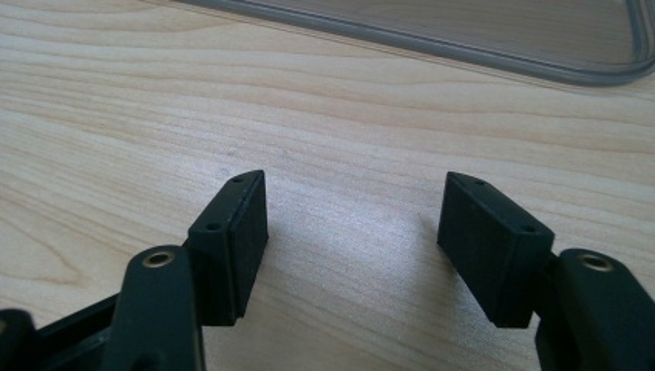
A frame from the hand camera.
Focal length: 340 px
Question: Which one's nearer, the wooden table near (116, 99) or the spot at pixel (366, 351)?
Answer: the spot at pixel (366, 351)

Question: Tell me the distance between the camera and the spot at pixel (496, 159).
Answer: 12.6cm

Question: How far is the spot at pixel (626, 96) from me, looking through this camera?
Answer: 14.2cm

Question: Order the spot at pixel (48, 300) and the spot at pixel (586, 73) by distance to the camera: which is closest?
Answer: the spot at pixel (48, 300)

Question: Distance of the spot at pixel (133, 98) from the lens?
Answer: 13.9cm

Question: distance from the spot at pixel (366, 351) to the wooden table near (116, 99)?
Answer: 13.6cm

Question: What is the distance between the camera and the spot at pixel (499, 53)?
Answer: 15.2cm

